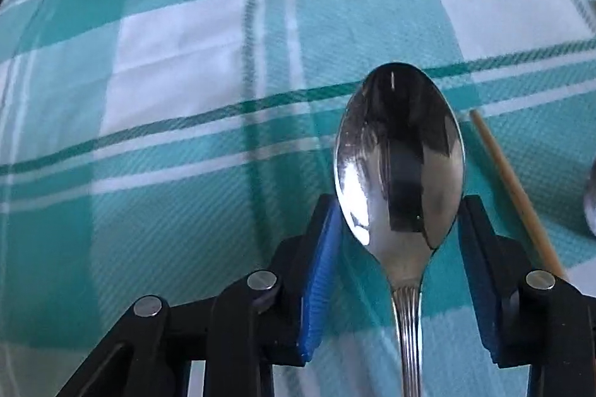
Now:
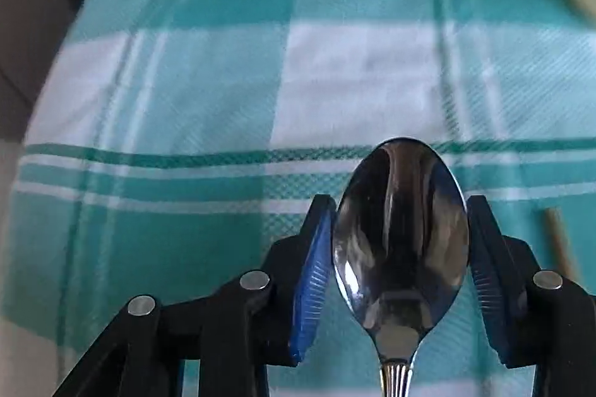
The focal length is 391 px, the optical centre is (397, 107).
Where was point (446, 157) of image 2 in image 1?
[238, 117]
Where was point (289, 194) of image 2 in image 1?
[109, 173]
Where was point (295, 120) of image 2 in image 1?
[119, 107]
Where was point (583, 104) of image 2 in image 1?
[401, 37]
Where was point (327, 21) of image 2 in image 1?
[152, 9]
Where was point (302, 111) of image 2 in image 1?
[124, 97]
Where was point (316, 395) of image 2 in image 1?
hidden
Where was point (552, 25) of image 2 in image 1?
out of view
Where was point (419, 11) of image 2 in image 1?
out of view
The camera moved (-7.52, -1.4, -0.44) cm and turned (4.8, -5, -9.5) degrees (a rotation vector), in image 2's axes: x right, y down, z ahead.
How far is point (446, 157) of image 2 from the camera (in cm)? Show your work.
In image 1: (238, 117)
Lens distortion: too large to triangulate
Depth by eye ≈ 16.5 cm
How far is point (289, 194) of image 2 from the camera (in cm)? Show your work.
In image 1: (109, 173)
Lens distortion: too large to triangulate
Depth by eye ≈ 15.2 cm
